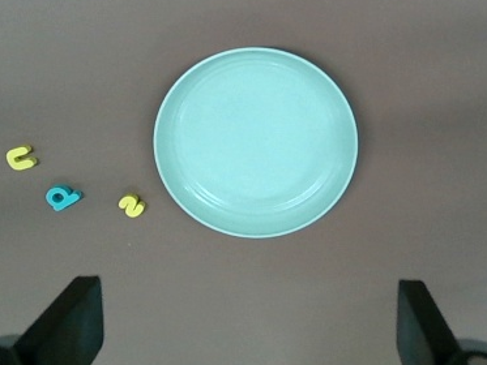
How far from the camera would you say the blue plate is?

20.1 in from the camera.

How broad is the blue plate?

Something like 7.8 in.

